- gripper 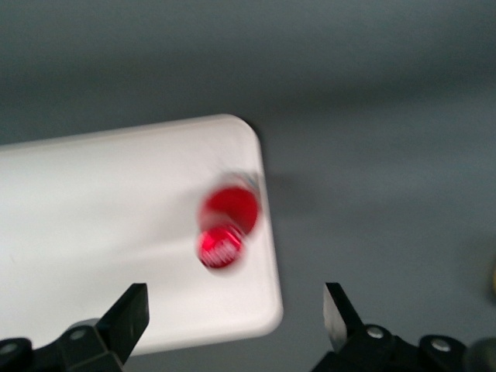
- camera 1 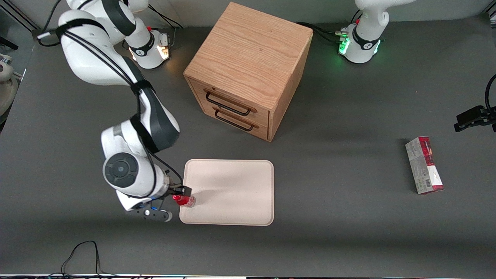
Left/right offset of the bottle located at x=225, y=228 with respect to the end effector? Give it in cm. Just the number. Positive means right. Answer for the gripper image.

-1.2

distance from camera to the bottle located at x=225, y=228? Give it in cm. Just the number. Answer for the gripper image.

24.5

